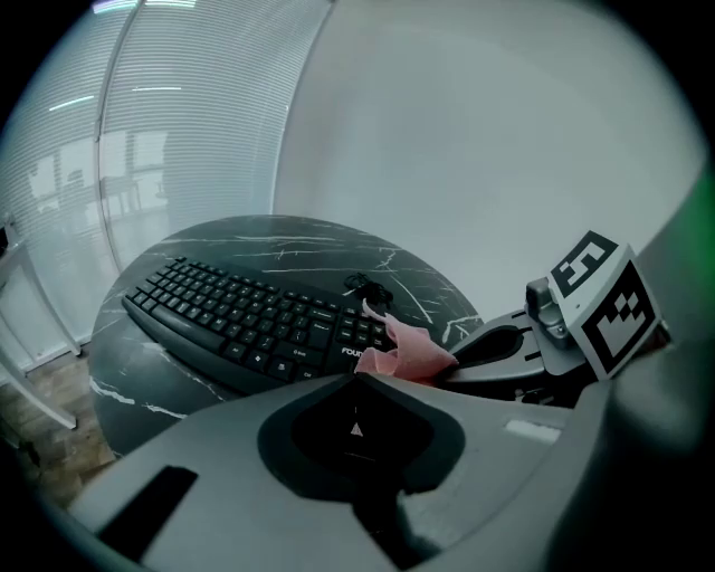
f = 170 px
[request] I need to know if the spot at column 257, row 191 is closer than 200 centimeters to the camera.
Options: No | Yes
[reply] Yes
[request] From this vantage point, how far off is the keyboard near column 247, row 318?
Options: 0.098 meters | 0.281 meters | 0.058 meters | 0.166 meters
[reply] 0.166 meters
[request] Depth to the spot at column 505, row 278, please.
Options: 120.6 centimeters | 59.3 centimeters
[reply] 59.3 centimeters
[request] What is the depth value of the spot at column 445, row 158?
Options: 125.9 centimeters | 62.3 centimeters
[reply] 62.3 centimeters
